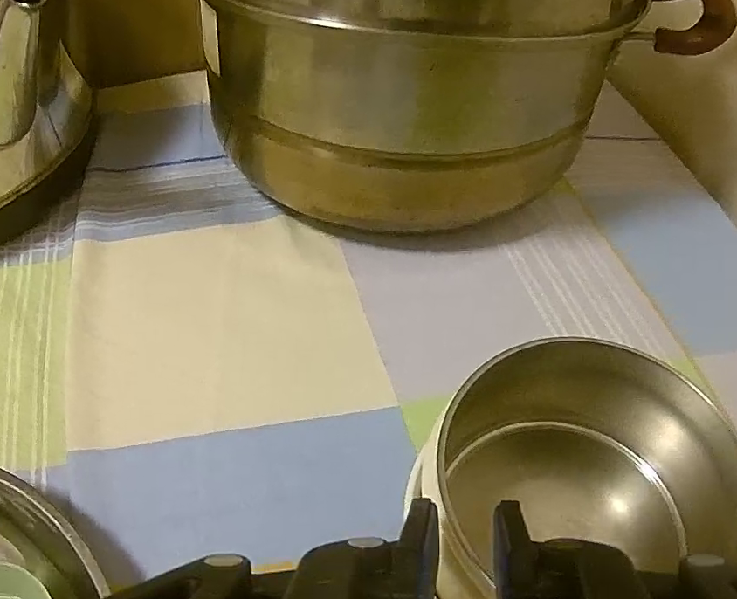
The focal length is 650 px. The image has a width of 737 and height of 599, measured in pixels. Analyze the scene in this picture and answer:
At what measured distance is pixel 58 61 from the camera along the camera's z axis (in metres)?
0.379

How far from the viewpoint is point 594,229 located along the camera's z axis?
422mm

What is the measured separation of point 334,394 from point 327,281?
77 millimetres

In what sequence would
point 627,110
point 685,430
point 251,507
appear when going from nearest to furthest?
point 685,430
point 251,507
point 627,110

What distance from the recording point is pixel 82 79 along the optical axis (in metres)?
0.419

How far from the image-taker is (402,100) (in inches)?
12.34

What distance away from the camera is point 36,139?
1.229 feet

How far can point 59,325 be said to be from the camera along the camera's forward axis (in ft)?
1.143

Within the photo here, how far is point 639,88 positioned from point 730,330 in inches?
11.22

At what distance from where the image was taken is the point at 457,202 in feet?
1.186

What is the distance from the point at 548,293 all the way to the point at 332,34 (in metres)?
0.196

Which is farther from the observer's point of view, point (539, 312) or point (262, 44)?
point (539, 312)

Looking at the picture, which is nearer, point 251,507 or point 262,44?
point 251,507

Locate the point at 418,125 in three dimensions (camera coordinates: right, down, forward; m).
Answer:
(0.024, -0.089, 0.323)

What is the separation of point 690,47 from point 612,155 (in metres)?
0.167

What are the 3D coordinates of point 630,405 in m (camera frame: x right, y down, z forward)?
(0.098, 0.039, 0.227)

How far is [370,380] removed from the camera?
1.087 ft
